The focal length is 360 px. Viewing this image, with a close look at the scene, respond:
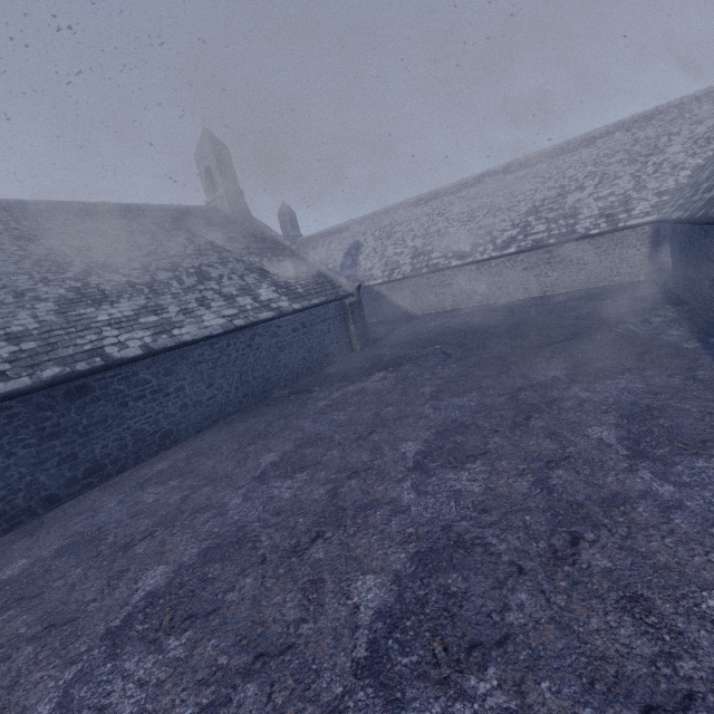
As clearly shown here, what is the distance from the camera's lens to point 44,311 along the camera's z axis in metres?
9.70

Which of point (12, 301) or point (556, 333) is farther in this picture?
point (556, 333)

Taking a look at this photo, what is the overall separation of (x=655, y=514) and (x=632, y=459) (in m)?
1.23

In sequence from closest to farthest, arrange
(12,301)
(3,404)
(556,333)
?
1. (3,404)
2. (12,301)
3. (556,333)

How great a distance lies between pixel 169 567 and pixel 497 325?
15105 mm

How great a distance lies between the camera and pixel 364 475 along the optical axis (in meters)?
6.54

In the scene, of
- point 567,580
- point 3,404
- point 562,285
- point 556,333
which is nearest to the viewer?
point 567,580

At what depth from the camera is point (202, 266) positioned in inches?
574

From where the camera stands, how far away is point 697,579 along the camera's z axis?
11.1 ft

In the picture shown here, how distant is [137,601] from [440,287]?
23326mm

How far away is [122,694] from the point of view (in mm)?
3615

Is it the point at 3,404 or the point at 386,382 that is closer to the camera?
the point at 3,404

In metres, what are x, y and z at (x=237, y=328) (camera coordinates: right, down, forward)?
(-4.20, -1.00, 12.51)

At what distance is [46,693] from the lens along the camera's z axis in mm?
3824

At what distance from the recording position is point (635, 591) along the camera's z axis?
340 centimetres

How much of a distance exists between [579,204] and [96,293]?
24.0 metres

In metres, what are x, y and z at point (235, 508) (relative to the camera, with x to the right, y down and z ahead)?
(-2.21, 2.76, 6.51)

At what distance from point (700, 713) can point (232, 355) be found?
12.3 meters

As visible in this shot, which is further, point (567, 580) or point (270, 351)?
point (270, 351)

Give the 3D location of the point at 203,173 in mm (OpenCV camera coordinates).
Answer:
(-8506, -10177, 19797)

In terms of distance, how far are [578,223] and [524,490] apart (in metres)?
20.2

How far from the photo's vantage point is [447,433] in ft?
24.2

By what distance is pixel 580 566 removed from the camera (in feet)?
12.4
